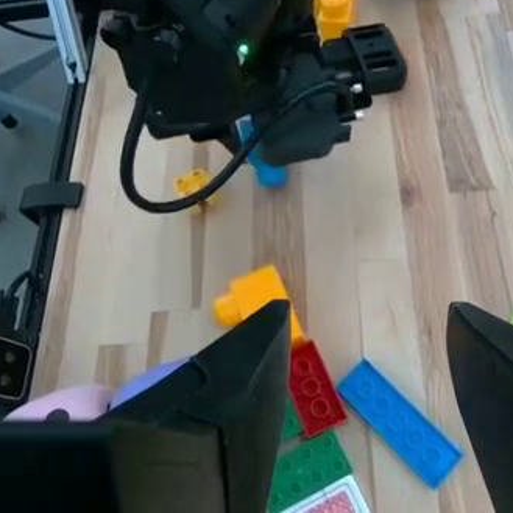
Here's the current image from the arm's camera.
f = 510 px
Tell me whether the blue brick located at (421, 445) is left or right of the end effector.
right
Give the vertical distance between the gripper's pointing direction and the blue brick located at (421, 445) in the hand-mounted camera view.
20.9 cm down
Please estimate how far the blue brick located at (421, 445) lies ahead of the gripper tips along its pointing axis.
roughly 18.5 cm
